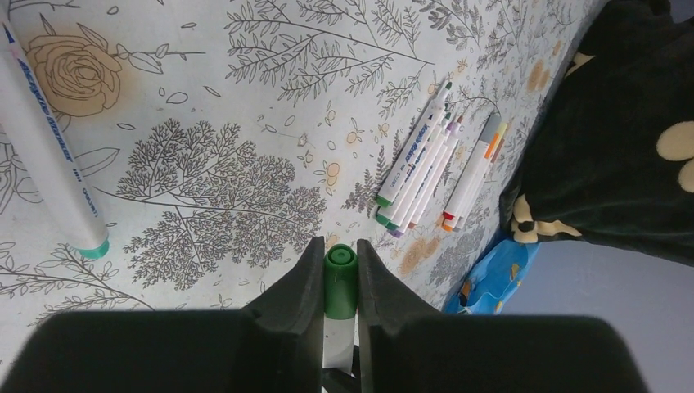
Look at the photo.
Is the camera more than 200 mm away from the surface at <617, 103>? Yes.
Is the camera more than 91 mm away from the surface at <110, 230>? Yes.
Is the camera more than 1000 mm away from the surface at <556, 155>? No.
Is the camera more than 290 mm away from the surface at <184, 126>? No.
Is the camera more than 200 mm away from the surface at <371, 267>? No.
Is the camera more than 950 mm away from the surface at <661, 368>? No.
Let me check the distance from the surface at <42, 161> to the surface at <556, 155>. 544 mm.
